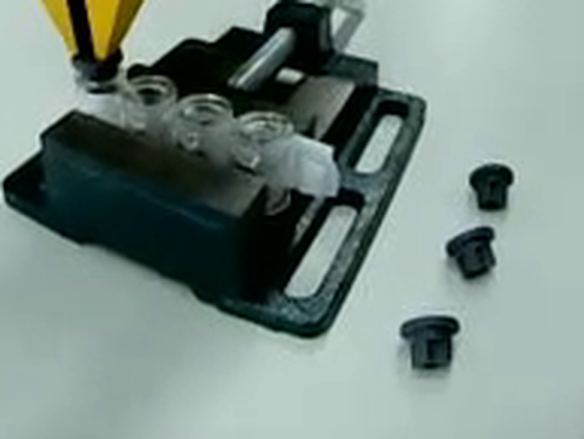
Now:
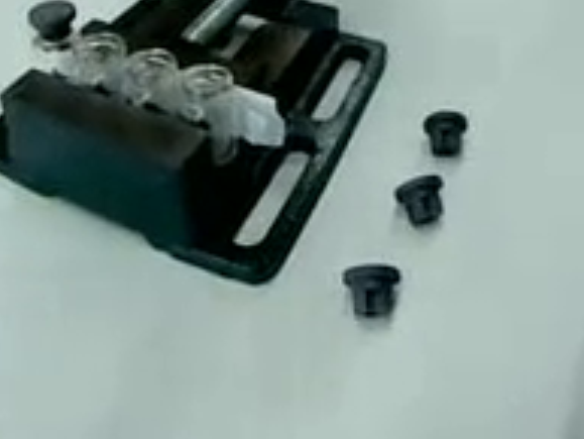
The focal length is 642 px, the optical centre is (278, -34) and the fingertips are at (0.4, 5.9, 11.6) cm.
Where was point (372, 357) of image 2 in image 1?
[431, 409]
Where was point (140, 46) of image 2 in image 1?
[191, 91]
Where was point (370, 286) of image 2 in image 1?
[431, 336]
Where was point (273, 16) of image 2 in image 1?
[312, 70]
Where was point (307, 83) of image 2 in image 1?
[349, 136]
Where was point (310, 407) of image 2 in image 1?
out of view
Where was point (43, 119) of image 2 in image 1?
[83, 162]
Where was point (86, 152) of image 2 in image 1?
[129, 198]
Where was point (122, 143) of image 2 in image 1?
[170, 190]
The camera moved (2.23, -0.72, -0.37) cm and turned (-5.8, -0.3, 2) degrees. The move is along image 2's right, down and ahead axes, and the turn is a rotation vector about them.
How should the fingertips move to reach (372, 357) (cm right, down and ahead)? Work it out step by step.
Match in image 1: (431, 409)
Lens distortion: too large to triangulate
Depth by eye ≈ 17.4 cm
Right of the camera ≈ 3.0 cm
Down from the camera ≈ 12.4 cm
From the fingertips = (right, down, depth) − fingertips = (3.0, 12.4, 17.4) − (0.4, 5.9, 11.6) = (2.6, 6.5, 5.8) cm
Between the fingers? no
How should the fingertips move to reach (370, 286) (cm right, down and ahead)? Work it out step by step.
Match in image 1: (431, 336)
Lens distortion: too large to triangulate
Depth by eye ≈ 18.8 cm
Right of the camera ≈ 3.0 cm
Down from the camera ≈ 10.3 cm
From the fingertips = (right, down, depth) − fingertips = (3.0, 10.3, 18.8) − (0.4, 5.9, 11.6) = (2.6, 4.4, 7.2) cm
Between the fingers? no
